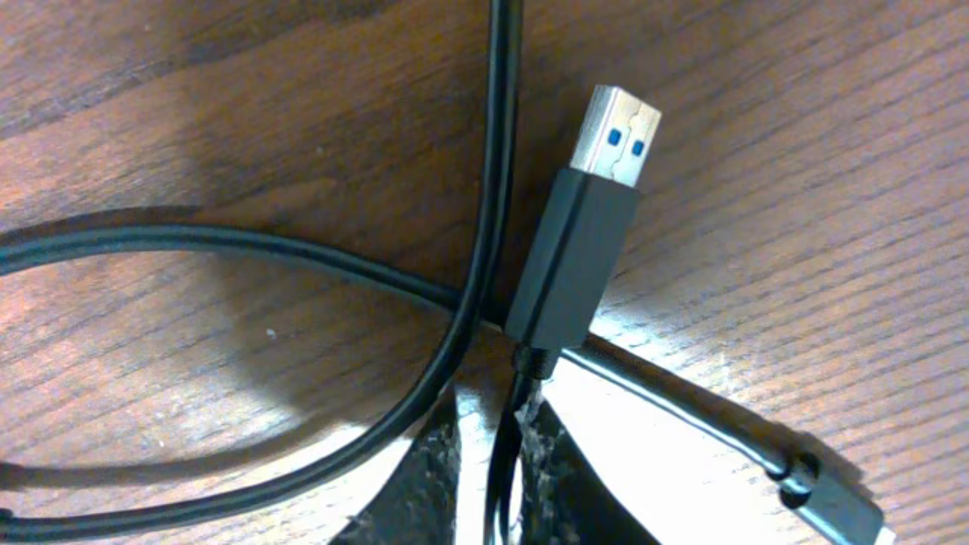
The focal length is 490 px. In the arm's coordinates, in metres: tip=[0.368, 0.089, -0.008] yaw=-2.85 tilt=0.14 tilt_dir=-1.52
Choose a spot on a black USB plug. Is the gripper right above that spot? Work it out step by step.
Black USB plug: pixel (591, 209)
Spot straight below the gripper: (478, 445)
Offset right in the picture ≈ 0.016 m
Offset up in the picture ≈ 0.047 m
Picture right, in the arm's axes = (cos(yaw), sin(yaw)) = (cos(-2.85), sin(-2.85)) = (-0.958, -0.287)
Picture up, in the arm's axes = (-sin(yaw), cos(yaw)) = (0.287, -0.958)
Move = offset right × picture right + offset up × picture up = 0.016 × (-0.958, -0.287) + 0.047 × (0.287, -0.958) = (-0.002, -0.050) m
New position = tip + move = (0.368, 0.089) + (-0.002, -0.050) = (0.366, 0.039) m
Length of the move = √((-0.002)² + (-0.050)²) = 0.050 m
Lined up (within 0.02 m)? 0.050 ≥ 0.02, so no
